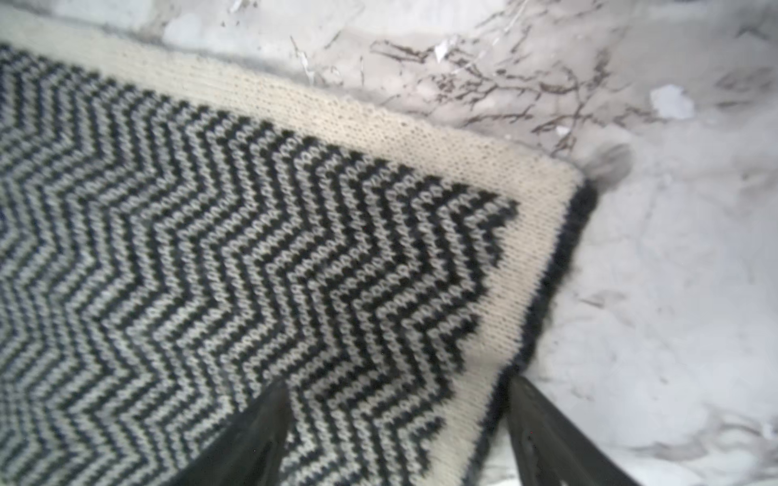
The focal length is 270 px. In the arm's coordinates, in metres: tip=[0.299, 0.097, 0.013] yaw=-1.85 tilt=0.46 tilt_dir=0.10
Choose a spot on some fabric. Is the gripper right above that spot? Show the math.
Fabric: pixel (249, 230)
Spot straight below the gripper: (395, 386)
Offset right in the image ≈ -0.058 m
Offset up in the image ≈ 0.054 m
Image right, in the arm's axes = (cos(yaw), sin(yaw)) = (cos(-1.85), sin(-1.85)) = (-0.276, -0.961)
Image up, in the arm's axes = (-sin(yaw), cos(yaw)) = (0.961, -0.276)
Move = offset right × image right + offset up × image up = -0.058 × (-0.276, -0.961) + 0.054 × (0.961, -0.276) = (0.068, 0.041) m
Goal = tip + move = (0.299, 0.097) + (0.068, 0.041) = (0.367, 0.138) m
Length of the move = √(0.068² + 0.041²) = 0.079 m
Lined up (within 0.02 m)? 0.079 ≥ 0.02, so no
